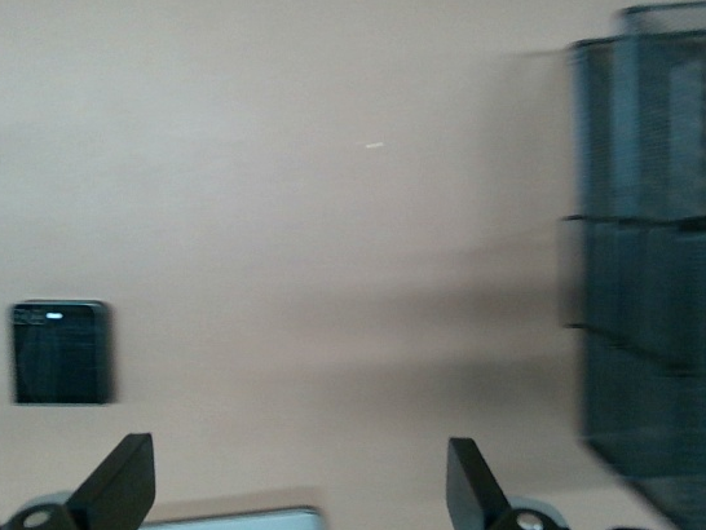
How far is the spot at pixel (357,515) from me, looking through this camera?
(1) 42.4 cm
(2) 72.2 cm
(1) 42.4 cm
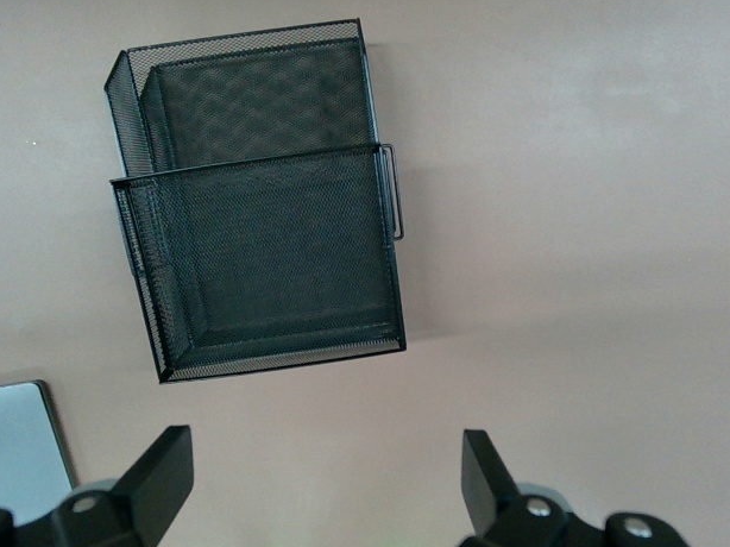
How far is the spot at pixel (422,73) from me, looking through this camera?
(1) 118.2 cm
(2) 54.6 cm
(2) 54.6 cm
